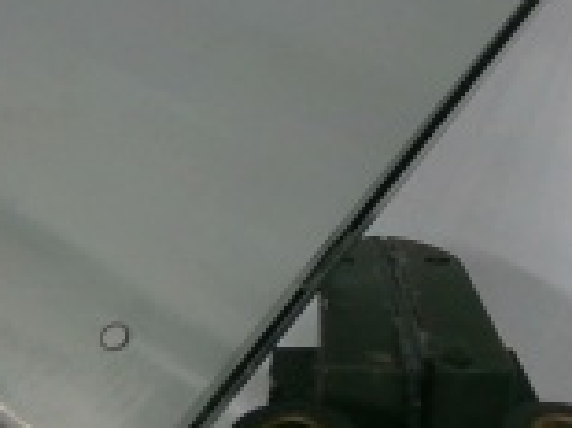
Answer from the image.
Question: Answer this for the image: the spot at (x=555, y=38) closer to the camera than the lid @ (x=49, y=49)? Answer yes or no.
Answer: Yes

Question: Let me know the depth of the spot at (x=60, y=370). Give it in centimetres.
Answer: 11.4 centimetres

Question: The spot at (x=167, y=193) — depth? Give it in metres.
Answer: 0.129 metres

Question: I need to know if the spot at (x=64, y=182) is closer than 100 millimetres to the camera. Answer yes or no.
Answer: No

